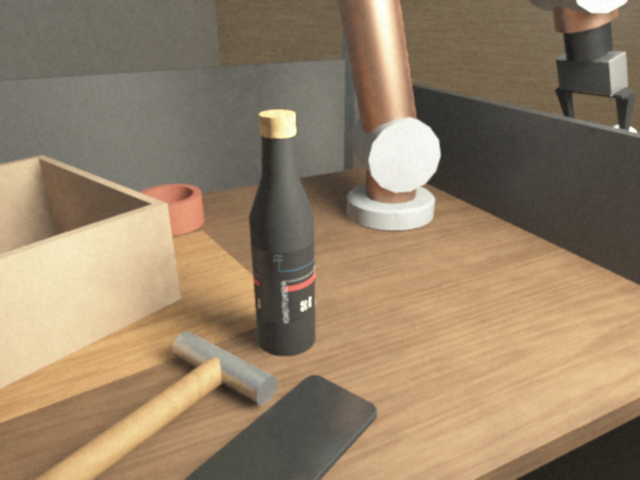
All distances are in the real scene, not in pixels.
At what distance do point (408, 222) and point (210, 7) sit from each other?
4087mm

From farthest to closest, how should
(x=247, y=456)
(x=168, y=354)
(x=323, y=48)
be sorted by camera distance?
(x=323, y=48) > (x=168, y=354) > (x=247, y=456)

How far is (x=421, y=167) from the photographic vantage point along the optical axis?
0.734m

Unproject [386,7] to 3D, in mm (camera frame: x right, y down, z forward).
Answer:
(86, -300, 652)

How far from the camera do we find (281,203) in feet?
1.432

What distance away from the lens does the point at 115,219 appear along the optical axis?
50.5 centimetres

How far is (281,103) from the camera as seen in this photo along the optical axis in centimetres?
115.1

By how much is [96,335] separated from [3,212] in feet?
0.970

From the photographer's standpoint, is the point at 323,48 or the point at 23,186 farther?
the point at 323,48

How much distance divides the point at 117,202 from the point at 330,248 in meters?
0.285

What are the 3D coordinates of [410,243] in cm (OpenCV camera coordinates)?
(13.0, 0.5, 72.6)

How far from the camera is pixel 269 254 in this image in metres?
0.451

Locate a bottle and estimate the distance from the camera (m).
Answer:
(282, 244), 0.445 m

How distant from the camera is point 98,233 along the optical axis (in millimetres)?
492

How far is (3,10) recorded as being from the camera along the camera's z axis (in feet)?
8.791

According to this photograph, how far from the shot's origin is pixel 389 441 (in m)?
0.402

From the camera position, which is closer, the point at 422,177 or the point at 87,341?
the point at 87,341

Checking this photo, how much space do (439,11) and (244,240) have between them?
3.400 meters
